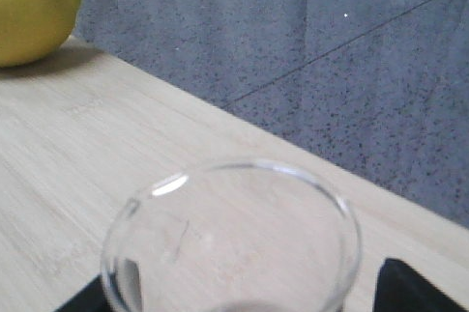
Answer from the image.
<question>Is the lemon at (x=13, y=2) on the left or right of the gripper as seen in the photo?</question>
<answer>left</answer>
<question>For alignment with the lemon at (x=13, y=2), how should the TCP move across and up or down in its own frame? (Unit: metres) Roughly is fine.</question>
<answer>0.13 metres left, then 0.06 metres up</answer>
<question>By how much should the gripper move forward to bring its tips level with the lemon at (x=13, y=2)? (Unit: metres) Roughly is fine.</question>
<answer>~0.18 metres</answer>
